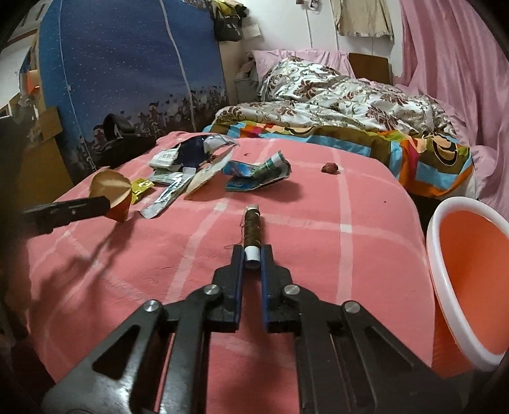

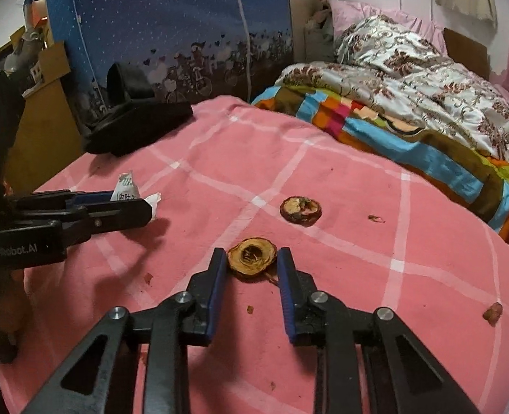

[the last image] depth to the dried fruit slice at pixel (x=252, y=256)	12.4cm
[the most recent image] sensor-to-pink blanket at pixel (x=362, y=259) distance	12.0cm
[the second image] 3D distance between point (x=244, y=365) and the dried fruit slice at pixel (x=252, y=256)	6.2cm
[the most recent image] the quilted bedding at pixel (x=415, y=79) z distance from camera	60.8cm
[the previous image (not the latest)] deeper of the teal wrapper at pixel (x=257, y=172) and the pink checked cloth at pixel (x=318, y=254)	The teal wrapper
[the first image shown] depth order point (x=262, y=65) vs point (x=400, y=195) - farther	Point (x=262, y=65)
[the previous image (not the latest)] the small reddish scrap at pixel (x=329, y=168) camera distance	20.7cm
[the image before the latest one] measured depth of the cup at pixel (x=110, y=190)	15.9cm
